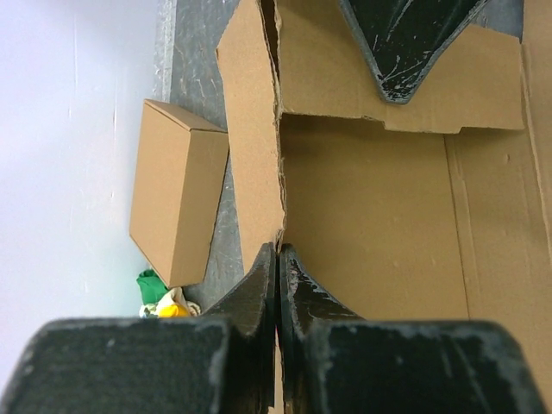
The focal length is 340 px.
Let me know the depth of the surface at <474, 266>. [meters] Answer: 0.255 m.
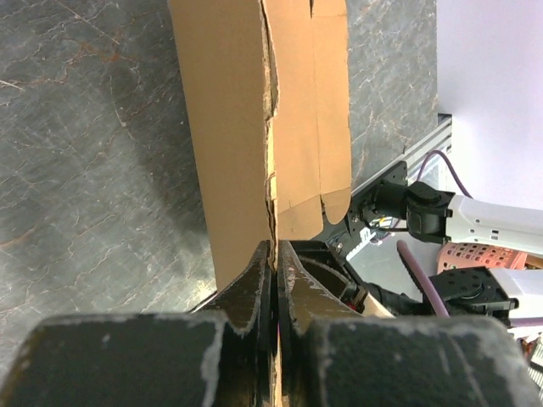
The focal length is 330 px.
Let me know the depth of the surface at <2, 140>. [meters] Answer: 0.262 m.
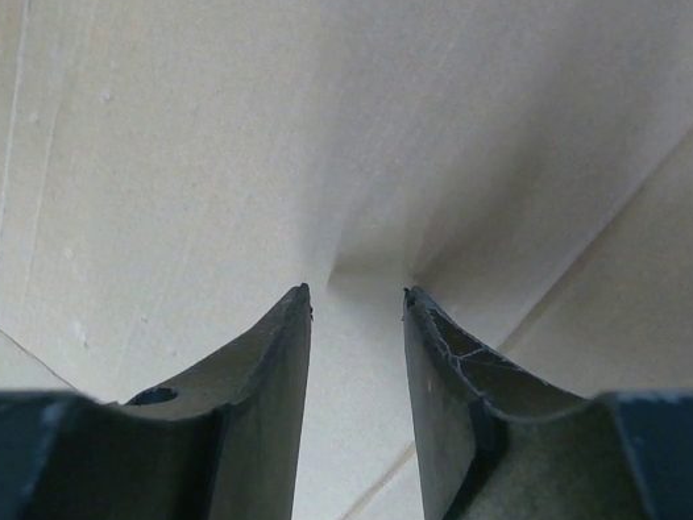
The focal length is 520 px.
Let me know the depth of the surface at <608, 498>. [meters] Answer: 0.035 m.
